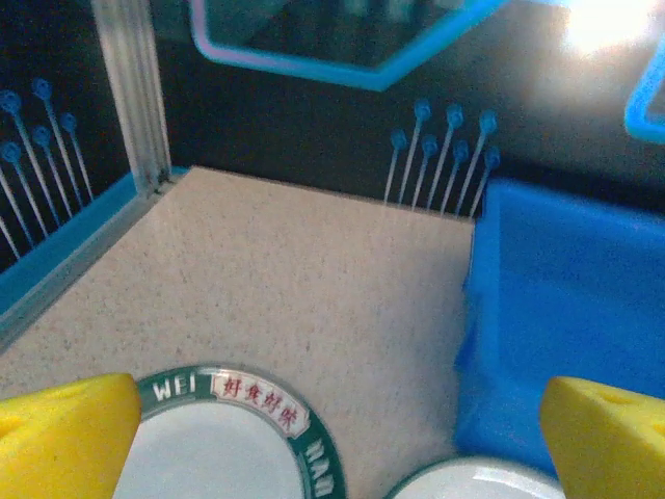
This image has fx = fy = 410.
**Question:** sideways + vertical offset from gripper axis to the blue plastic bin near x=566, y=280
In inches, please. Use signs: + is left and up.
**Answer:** [-9.3, -5.7]

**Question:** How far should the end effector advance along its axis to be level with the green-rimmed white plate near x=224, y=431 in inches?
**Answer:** 4.7

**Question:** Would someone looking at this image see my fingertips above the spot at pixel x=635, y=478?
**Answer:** yes

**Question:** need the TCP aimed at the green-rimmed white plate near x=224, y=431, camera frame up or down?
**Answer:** down

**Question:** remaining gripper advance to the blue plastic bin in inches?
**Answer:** 11.5

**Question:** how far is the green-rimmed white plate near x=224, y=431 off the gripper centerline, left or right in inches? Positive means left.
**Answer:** 3.0

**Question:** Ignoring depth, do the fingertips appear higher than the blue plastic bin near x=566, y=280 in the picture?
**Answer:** no

